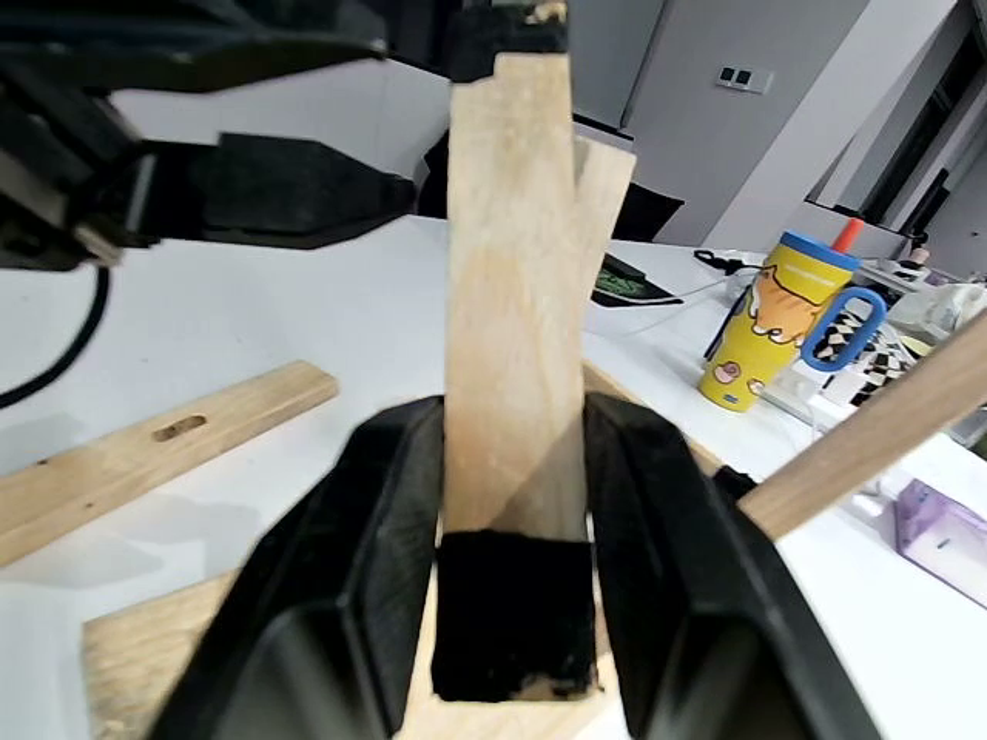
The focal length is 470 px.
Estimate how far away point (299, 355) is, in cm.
39.5
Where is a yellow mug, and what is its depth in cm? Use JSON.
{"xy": [782, 316], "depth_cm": 51.0}
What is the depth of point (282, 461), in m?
0.299
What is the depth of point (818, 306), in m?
0.497
